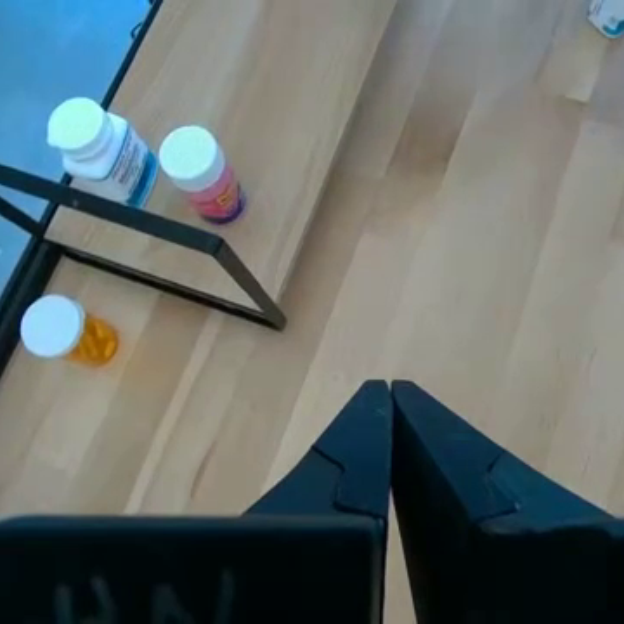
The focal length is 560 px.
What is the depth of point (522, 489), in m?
0.066
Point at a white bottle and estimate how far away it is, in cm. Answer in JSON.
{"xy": [108, 155], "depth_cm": 37.6}
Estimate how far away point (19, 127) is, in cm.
147.4
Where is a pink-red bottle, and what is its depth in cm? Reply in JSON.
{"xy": [196, 167], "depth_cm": 35.3}
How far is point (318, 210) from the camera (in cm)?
47.3
